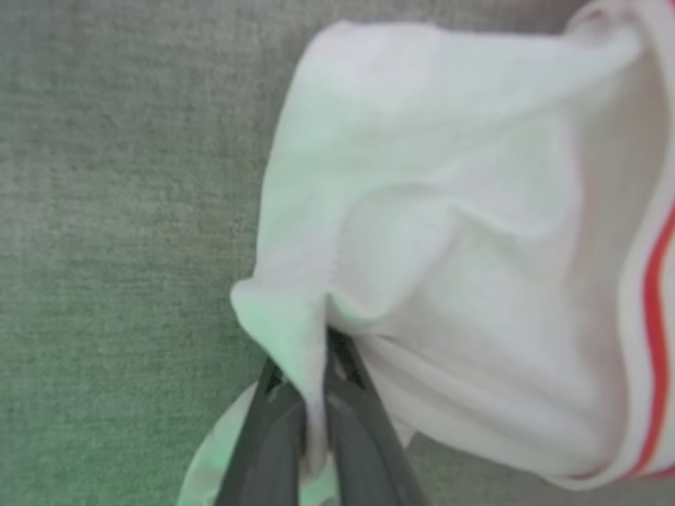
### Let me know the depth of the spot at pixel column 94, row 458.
Approximately 9.6 cm.

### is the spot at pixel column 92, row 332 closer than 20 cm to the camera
yes

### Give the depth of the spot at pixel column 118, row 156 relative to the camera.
Maybe 8.3 cm.

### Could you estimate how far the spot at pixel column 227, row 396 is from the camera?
Somewhere near 9.6 cm.

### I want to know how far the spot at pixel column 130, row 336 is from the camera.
It's 9.1 cm away.

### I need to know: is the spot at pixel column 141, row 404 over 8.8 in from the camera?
no

